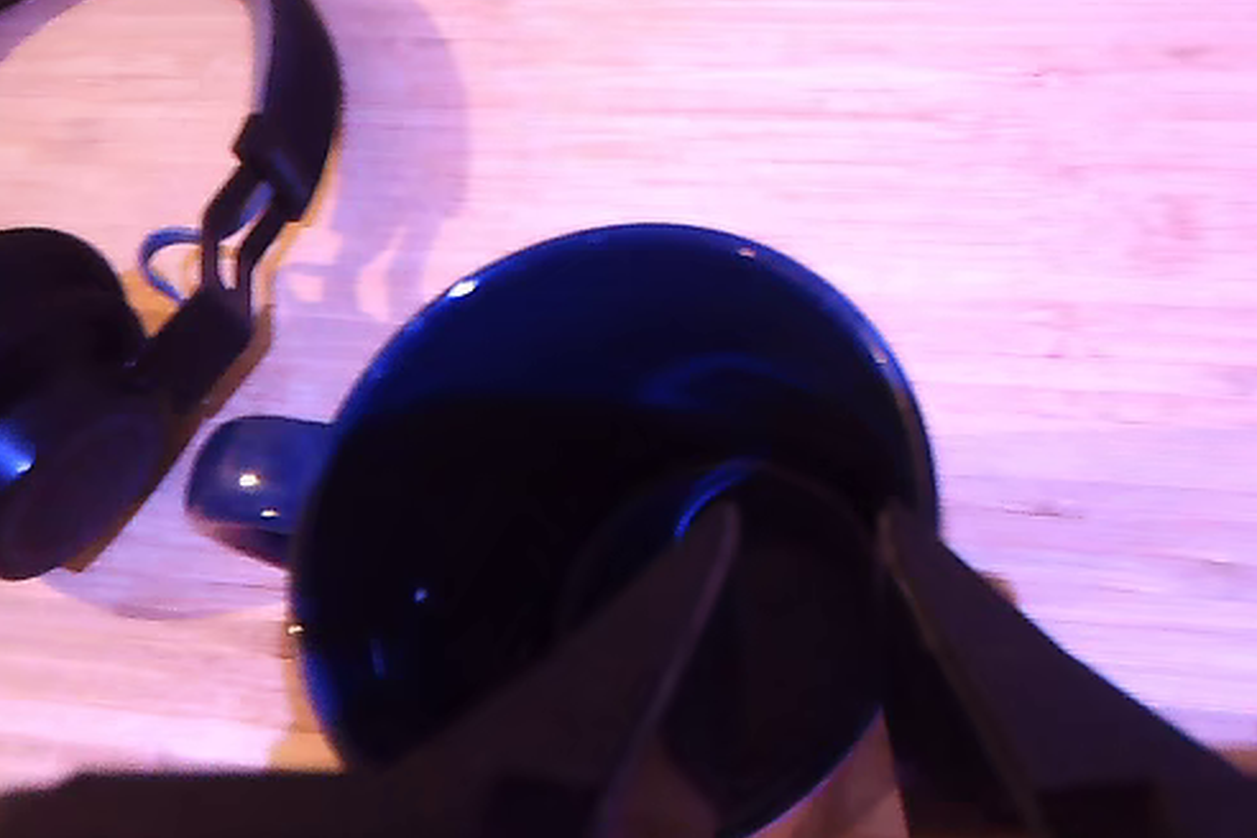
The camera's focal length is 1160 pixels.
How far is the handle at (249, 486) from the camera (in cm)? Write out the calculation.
True size ≈ 1.8 cm
Endpoints: (228, 534), (280, 417)
Size in the image = √((280 − 228)² + (534 − 417)²) = 128 px
Distance from the camera = focal length × true size ÷ size in the image = 1160 × 1.8 ÷ 128 = 16.3 cm
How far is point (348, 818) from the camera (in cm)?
5.5
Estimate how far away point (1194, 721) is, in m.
0.222
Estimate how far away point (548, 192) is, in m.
0.290
